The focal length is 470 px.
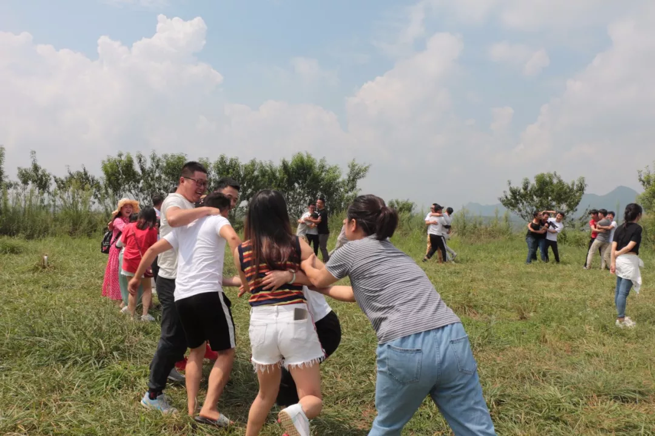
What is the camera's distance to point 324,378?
3.85 meters

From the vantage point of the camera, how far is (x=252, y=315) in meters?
2.48

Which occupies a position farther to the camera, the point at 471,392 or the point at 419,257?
the point at 419,257

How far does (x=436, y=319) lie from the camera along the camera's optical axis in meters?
2.11

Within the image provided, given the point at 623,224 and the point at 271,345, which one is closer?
the point at 271,345

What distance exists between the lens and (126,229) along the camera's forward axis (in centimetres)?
557

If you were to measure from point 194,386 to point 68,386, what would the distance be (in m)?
1.18

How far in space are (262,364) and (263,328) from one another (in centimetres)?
20

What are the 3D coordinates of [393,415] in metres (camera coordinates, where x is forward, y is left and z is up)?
(2.12, -0.30, -0.90)

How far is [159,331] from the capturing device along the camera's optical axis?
4734 millimetres

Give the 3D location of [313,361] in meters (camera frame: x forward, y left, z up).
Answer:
(2.44, 0.07, -0.75)

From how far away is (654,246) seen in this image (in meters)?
16.0

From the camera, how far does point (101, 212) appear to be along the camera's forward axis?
56.7ft

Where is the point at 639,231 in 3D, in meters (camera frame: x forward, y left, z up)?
(5.53, -3.69, -0.15)

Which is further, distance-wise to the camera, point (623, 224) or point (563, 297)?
point (563, 297)

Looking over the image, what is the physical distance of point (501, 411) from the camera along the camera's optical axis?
3.26m

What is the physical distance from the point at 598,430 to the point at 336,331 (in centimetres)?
182

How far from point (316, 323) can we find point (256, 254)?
2.16 feet

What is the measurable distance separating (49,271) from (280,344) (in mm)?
7824

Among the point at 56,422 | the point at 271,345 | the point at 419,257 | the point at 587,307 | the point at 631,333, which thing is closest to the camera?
the point at 271,345

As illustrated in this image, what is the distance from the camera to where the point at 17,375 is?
3.69m

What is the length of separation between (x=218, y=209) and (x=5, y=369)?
2442 mm

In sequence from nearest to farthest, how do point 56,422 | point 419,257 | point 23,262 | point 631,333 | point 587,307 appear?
1. point 56,422
2. point 631,333
3. point 587,307
4. point 23,262
5. point 419,257
